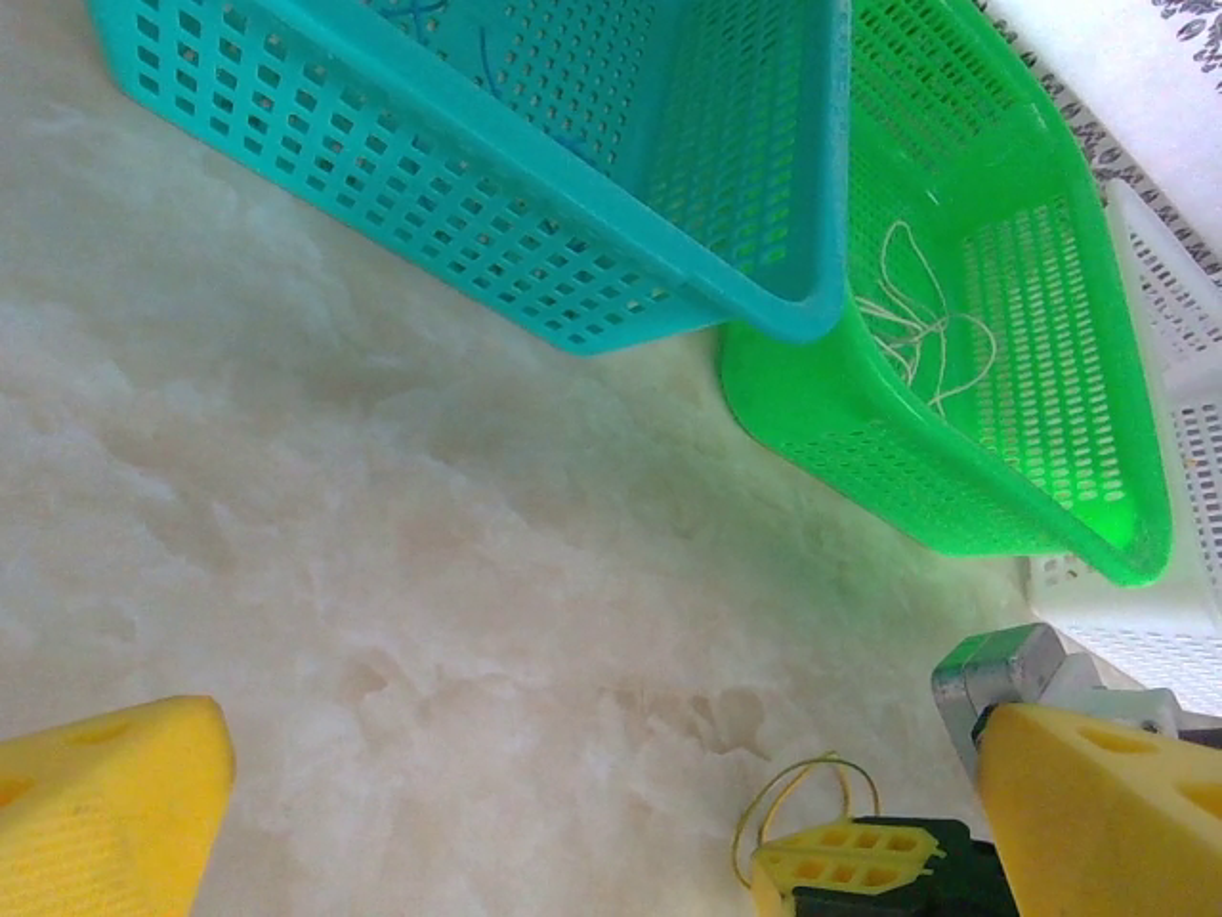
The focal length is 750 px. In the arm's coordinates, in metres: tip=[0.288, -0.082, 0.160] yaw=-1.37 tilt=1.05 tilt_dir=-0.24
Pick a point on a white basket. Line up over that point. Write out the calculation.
White basket: pixel (1156, 631)
Spot straight below the gripper: (277, 783)
Offset right in the image ≈ 0.421 m
Offset up in the image ≈ 0.086 m
Image right, in the arm's axes = (cos(yaw), sin(yaw)) = (cos(-1.37), sin(-1.37)) = (0.199, -0.980)
Image up, in the arm's axes = (-sin(yaw), cos(yaw)) = (0.980, 0.199)
Move = offset right * image right + offset up * image up = 0.421 * (0.199, -0.980) + 0.086 * (0.980, 0.199) = (0.168, -0.395) m
Goal = tip + move = (0.288, -0.082) + (0.168, -0.395) = (0.456, -0.477) m
Length of the move = sqrt(0.168^2 + (-0.395)^2) = 0.429 m
Lined up to begin with (within 0.02 m)? 0.429 >= 0.02, so no
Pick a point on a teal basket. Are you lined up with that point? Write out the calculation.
Teal basket: pixel (485, 134)
Spot straight below the gripper: (277, 783)
Offset right in the image ≈ -0.007 m (as if seen from straight overhead; perspective puts the point's pixel right of the landing spot)
Offset up in the image ≈ 0.139 m
Image right, in the arm's axes = (cos(yaw), sin(yaw)) = (cos(-1.37), sin(-1.37)) = (0.199, -0.980)
Image up, in the arm's axes = (-sin(yaw), cos(yaw)) = (0.980, 0.199)
Move = offset right * image right + offset up * image up = -0.007 * (0.199, -0.980) + 0.139 * (0.980, 0.199) = (0.135, 0.035) m
Goal = tip + move = (0.288, -0.082) + (0.135, 0.035) = (0.423, -0.047) m
Length of the move = sqrt(0.135^2 + 0.035^2) = 0.139 m
Lined up (within 0.02 m)? 0.139 >= 0.02, so no
